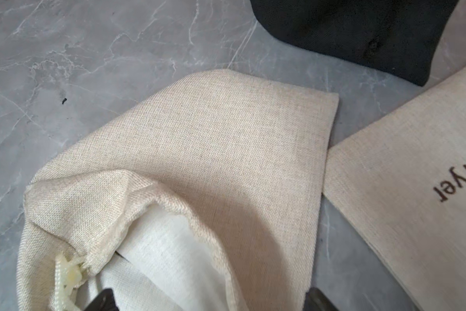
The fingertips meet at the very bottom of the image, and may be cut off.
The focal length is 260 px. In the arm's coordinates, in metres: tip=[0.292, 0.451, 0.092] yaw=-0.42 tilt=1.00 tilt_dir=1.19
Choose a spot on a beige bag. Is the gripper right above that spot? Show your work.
Beige bag: pixel (461, 183)
Going straight down, the gripper lands at: (219, 309)
Gap right in the picture ≈ 0.166 m
Gap up in the picture ≈ 0.070 m
Picture right, in the arm's axes = (cos(yaw), sin(yaw)) = (cos(-0.42), sin(-0.42)) = (0.913, -0.408)
Picture up, in the arm's axes = (-sin(yaw), cos(yaw)) = (0.408, 0.913)
Move = gap right × picture right + gap up × picture up = 0.166 × (0.913, -0.408) + 0.070 × (0.408, 0.913) = (0.180, -0.004) m
Goal = tip + move = (0.292, 0.451) + (0.180, -0.004) = (0.472, 0.447) m
Distance to move = √(0.180² + (-0.004)²) = 0.180 m
Lined up (within 0.02 m)? 0.180 ≥ 0.02, so no
